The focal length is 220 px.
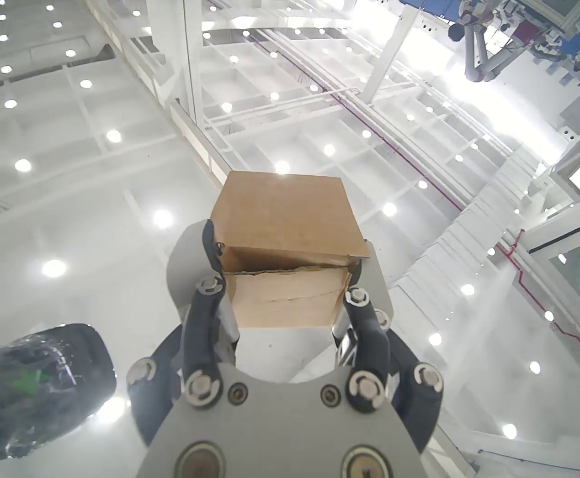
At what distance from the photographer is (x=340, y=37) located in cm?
647.6

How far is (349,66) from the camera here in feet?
21.337

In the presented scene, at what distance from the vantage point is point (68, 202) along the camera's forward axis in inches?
191.11

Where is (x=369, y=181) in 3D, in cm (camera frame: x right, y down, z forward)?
(236.2, -171.3, 650.1)

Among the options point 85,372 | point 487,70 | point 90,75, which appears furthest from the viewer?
point 90,75

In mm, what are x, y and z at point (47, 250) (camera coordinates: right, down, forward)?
(-5751, 275, 4652)

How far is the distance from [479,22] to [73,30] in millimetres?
9290

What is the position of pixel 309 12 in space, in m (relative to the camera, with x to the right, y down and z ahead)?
(0.566, -6.464, 5.913)

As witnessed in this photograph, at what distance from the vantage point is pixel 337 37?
6.502 meters

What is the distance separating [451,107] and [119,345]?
11026 mm

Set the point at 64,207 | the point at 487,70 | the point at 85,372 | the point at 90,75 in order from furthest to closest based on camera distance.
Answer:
the point at 90,75 → the point at 64,207 → the point at 487,70 → the point at 85,372

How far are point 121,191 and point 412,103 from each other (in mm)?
8393

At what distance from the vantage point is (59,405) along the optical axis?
0.233 m

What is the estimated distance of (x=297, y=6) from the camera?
5871 millimetres

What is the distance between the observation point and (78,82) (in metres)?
5.351

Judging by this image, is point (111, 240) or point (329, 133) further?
point (329, 133)

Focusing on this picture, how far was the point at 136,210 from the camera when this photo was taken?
5.249 metres

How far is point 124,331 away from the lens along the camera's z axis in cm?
487.3

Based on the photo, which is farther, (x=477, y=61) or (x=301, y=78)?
(x=301, y=78)

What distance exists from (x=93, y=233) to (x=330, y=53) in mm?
8260

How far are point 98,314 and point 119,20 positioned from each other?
7.574 m

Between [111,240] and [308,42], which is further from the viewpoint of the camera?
[308,42]

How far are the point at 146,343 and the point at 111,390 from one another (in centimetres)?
610.5
